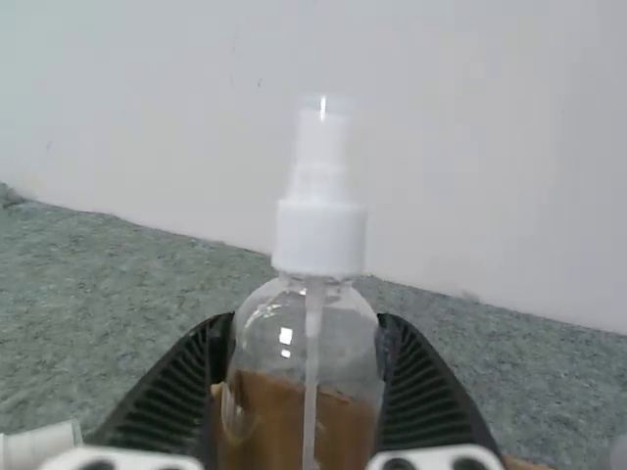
Estimate the real-world distance between pixel <492, 217> and the smooth white plastic sprayer at pixel <318, 230>. In cm, please.
=> 21.8
Estimate the distance between the camera and pixel <454, 296>. In cm, please.
=> 32.4
What's the z-distance of pixel <390, 258> from the camera, in cm?
=> 32.8
Which one is closer up, pixel <322, 267> or pixel <479, 184>?
=> pixel <322, 267>
In this picture, how far from the camera is the smooth white plastic sprayer at pixel <318, 230>, in cm?
=> 10.9
For this image, determine the depth of pixel <363, 141>. In cm, please.
=> 30.1
Are the camera and pixel <444, 408> more than 20 centimeters apart? Reply YES or NO.
=> NO
Pixel <492, 217> — depth, in cm?
=> 29.4
